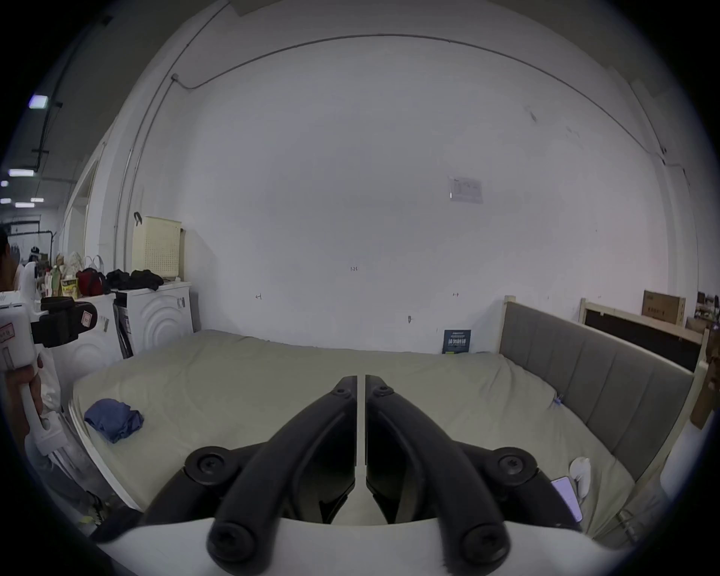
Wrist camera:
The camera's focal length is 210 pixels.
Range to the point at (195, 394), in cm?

57.6

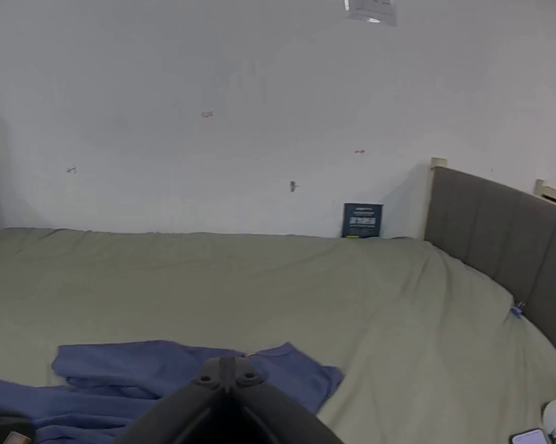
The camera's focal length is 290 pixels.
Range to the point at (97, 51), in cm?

94.5

